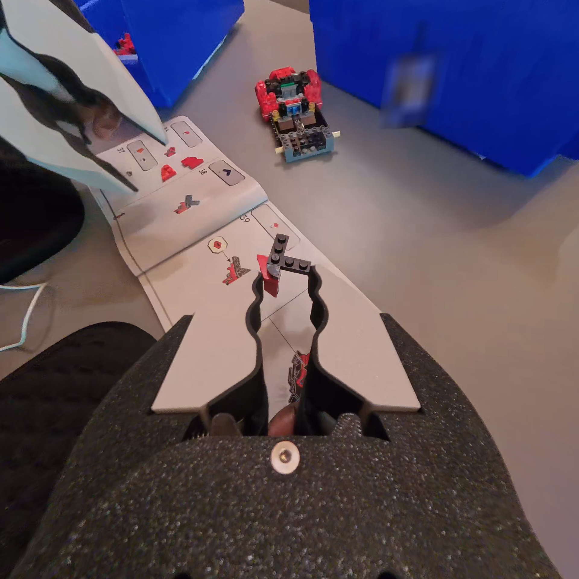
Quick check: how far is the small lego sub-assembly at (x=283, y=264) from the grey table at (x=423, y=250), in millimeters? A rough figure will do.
approximately 118 millimetres
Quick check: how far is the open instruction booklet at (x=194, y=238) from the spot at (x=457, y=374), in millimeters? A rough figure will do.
approximately 213 millimetres
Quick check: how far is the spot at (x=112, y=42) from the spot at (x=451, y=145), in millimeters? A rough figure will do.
approximately 520 millimetres
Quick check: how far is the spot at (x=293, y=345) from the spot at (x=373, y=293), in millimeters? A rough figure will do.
approximately 68 millimetres
